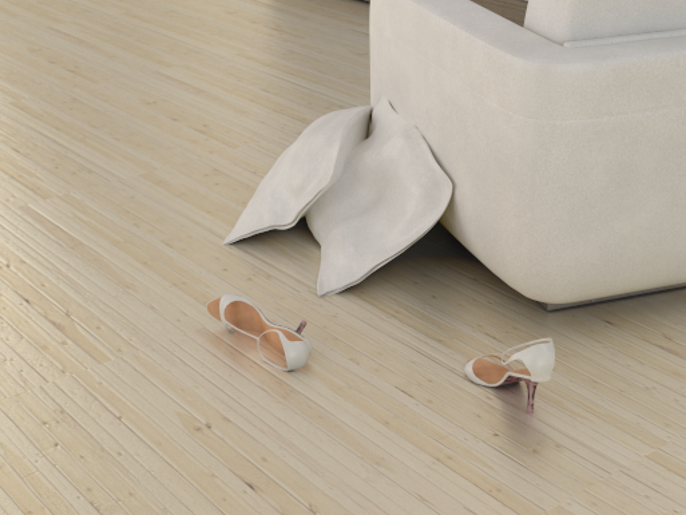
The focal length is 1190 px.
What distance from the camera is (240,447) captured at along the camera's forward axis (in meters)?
2.10

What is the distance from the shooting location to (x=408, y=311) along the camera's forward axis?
255cm

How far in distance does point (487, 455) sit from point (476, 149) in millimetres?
695

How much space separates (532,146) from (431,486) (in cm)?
70

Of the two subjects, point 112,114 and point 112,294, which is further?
point 112,114

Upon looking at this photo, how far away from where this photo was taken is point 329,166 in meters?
2.81

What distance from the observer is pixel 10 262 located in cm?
283

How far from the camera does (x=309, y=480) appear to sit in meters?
2.00

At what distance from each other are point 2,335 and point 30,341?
0.25 feet

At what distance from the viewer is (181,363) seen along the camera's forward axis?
2377 mm

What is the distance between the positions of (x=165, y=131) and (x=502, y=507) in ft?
6.87

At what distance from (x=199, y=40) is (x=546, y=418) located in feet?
9.58

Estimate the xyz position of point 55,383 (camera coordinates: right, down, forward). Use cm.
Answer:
(-56, 25, 232)

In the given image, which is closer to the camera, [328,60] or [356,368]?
[356,368]

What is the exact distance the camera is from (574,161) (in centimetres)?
227

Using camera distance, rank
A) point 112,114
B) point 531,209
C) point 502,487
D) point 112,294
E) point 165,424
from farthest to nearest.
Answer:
point 112,114 → point 112,294 → point 531,209 → point 165,424 → point 502,487

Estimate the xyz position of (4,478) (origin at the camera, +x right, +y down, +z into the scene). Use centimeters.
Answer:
(-58, 38, 204)

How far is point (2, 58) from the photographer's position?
4516 mm

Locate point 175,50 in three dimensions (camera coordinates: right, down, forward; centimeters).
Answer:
(-64, -80, 456)

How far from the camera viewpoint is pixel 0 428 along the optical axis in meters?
2.18

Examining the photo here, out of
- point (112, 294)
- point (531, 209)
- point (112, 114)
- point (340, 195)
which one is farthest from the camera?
point (112, 114)

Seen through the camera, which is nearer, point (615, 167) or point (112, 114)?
point (615, 167)

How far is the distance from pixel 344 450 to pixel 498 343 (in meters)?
0.49
